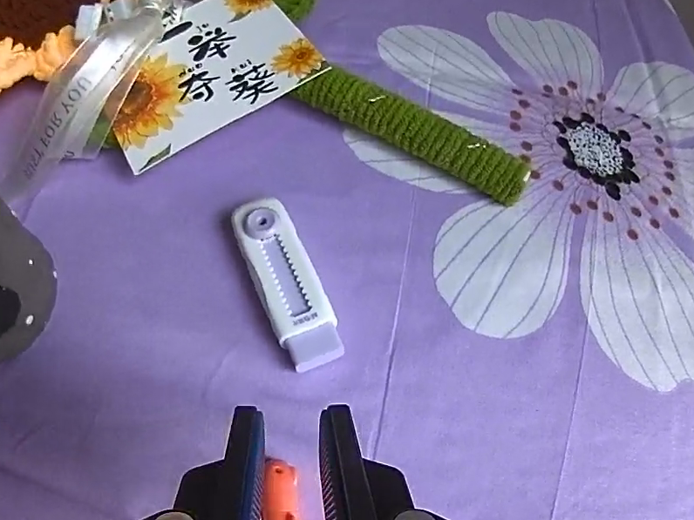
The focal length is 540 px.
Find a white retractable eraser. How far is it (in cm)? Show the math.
Pixel: (276, 258)
Edge pixels: (260, 294), (314, 271)
Span in pixels = √((314 − 260)² + (294 − 271)²) = 59 px
True span ≈ 2.4 cm
Distance from the camera = focal length × true span ÷ span in pixels = 540 × 2.4 ÷ 59 = 22.0 cm
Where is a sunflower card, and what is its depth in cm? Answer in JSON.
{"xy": [233, 54], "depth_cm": 26.2}
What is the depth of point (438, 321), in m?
0.218
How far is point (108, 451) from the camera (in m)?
0.205
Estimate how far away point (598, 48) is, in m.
0.286
